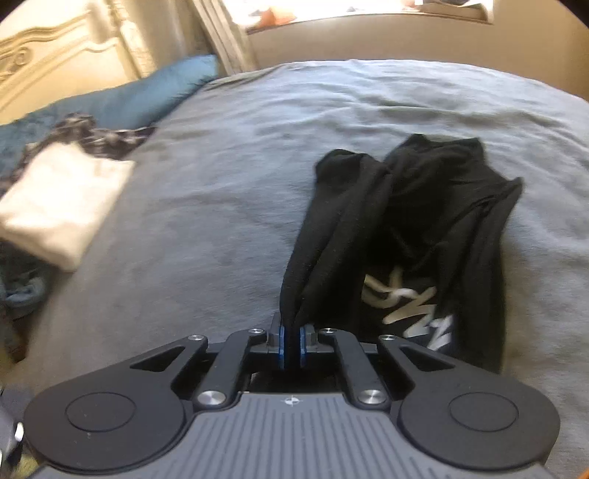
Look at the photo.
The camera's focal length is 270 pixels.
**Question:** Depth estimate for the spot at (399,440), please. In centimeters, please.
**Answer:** 4.5 centimeters.

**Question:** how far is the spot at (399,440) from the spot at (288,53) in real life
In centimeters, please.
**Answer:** 171.4 centimeters.

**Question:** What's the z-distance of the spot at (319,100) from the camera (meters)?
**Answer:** 0.469 meters.

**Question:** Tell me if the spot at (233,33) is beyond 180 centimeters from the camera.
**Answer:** No.

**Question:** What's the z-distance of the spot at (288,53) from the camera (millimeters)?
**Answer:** 1288 millimeters.

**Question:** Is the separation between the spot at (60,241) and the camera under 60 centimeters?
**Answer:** Yes.

